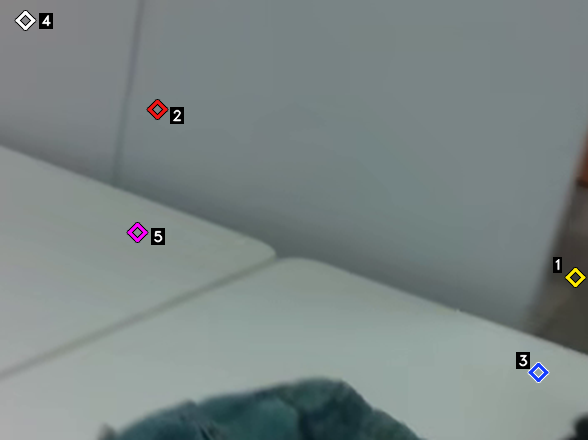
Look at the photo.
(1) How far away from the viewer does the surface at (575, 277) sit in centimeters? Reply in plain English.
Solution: Looks like 261.5 centimeters.
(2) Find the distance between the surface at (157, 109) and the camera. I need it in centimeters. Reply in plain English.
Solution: Close to 85.8 centimeters.
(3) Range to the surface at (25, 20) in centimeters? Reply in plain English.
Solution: Roughly 88.9 centimeters.
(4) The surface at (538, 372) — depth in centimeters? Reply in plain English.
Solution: Roughly 66.3 centimeters from the viewpoint.
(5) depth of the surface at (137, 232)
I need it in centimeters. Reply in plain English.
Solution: I'd estimate 76.4 centimeters.
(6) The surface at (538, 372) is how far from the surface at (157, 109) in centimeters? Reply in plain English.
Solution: They're about 38.6 centimeters apart.
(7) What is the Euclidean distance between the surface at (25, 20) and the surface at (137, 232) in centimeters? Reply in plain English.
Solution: I get 25.0 centimeters.
